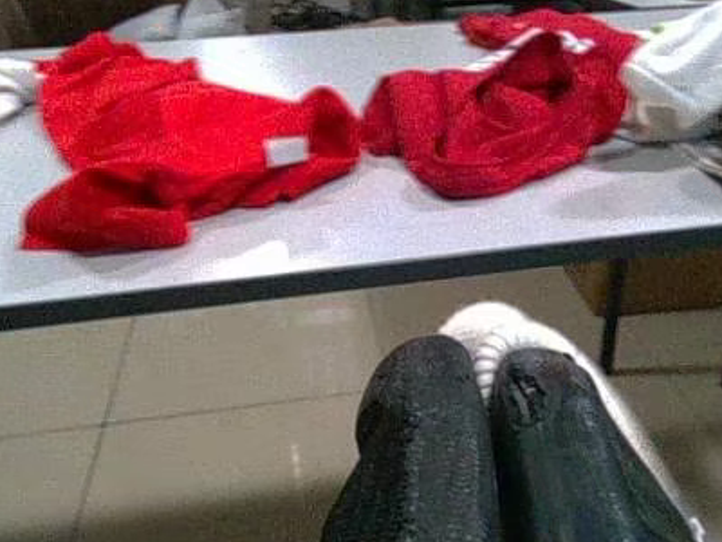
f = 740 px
the point at (x=663, y=206) depth (from camera): 47.2 centimetres
the white cloth at pixel (x=495, y=329) distance from viewpoint: 9.4 centimetres
depth at the point at (x=127, y=235): 43.7 centimetres
the point at (x=24, y=273) camera range: 43.1 centimetres
farther object (the point at (x=679, y=223) | the point at (x=461, y=486)): the point at (x=679, y=223)
